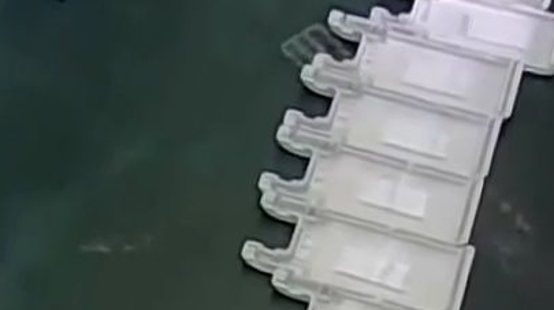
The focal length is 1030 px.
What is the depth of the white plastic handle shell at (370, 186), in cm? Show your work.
Edge pixels: (264, 173), (470, 232)
Real span: about 10.5 cm
Span in the image = sqrt((470 - 264)^2 + (232 - 173)^2) = 214 px
Distance from the camera = focal length * real span / span in the image = 1030 * 10.5 / 214 = 50.5 cm
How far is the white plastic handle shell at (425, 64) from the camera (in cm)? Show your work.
Edge pixels: (329, 28), (520, 82)
Real span: about 10.3 cm
Span in the image = sqrt((520 - 329)^2 + (82 - 28)^2) = 198 px
Distance from the camera = focal length * real span / span in the image = 1030 * 10.3 / 198 = 53.6 cm
